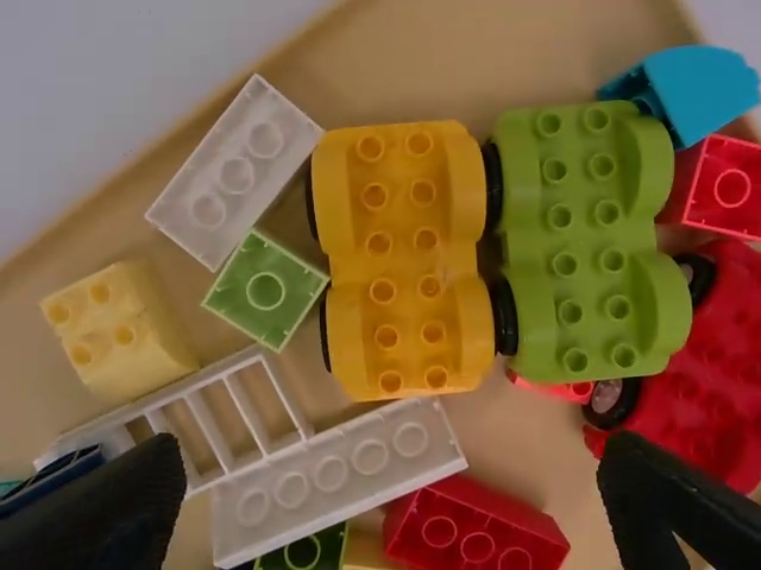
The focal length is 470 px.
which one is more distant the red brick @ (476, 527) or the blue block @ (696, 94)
red brick
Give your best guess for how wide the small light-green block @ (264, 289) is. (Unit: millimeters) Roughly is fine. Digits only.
33
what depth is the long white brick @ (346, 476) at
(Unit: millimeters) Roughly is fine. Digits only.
173
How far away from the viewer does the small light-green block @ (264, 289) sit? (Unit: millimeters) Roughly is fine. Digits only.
164
